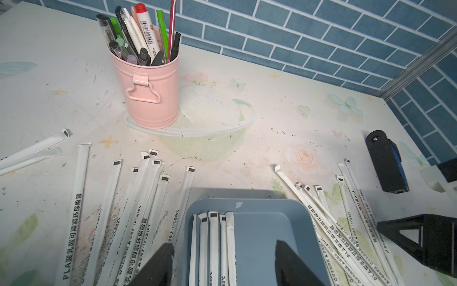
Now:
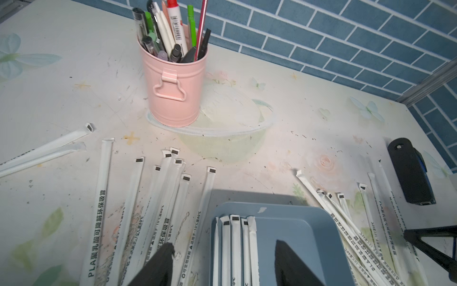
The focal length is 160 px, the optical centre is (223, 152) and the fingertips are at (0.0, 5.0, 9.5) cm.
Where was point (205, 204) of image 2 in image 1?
[184, 202]
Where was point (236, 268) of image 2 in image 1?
[213, 263]
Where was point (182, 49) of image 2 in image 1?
[153, 52]
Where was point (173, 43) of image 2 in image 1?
[145, 47]
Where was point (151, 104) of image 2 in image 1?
[129, 107]
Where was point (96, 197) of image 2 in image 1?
[72, 202]
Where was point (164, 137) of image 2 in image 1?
[143, 139]
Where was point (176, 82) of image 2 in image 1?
[147, 85]
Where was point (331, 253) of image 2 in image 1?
[307, 243]
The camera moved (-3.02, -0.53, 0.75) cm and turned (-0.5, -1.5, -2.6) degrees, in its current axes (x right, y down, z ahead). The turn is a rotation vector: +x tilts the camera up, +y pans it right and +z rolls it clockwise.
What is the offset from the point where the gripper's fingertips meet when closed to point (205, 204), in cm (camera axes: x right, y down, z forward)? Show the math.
Same point in image 1: (184, 202)
Lens distortion: small
With the camera's turn undone = (184, 202) rotated by (0.5, 1.5, 2.6) degrees = (186, 198)
Parallax in x = 186 - 205 = -19 px
Pixels from centre = 186 - 223 = -37 px
Depth = (focal length * move right - pixels from centre * move ahead) / parallax = (160 * (-3.02) - (-37) * 0.75) / (-19) = (-483.2 - (-27.75)) / (-19) = -455.45 / (-19) = 24.0 cm
Right of the camera ≈ -2.6 cm
Down from the camera ≈ 7.2 cm
Offset = (right, down, depth) - fingertips = (-2.6, 7.2, 24.0) - (0.0, 5.0, 9.5) = (-2.6, 2.2, 14.5) cm
Would the fingertips close on that exact spot? no
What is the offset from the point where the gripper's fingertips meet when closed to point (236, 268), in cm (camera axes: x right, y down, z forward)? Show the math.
Same point in image 1: (213, 263)
Lens distortion: small
With the camera's turn undone = (213, 263) rotated by (0.5, 1.5, 2.6) degrees = (212, 260)
Parallax in x = 212 - 236 = -24 px
Pixels from centre = 212 - 223 = -11 px
Depth = (focal length * move right - pixels from centre * move ahead) / parallax = (160 * (-3.02) - (-11) * 0.75) / (-24) = (-483.2 - (-8.25)) / (-24) = -474.95 / (-24) = 19.8 cm
Right of the camera ≈ 1.7 cm
Down from the camera ≈ 13.4 cm
Offset = (right, down, depth) - fingertips = (1.7, 13.4, 19.8) - (0.0, 5.0, 9.5) = (1.7, 8.4, 10.3) cm
Would the fingertips close on that exact spot? no
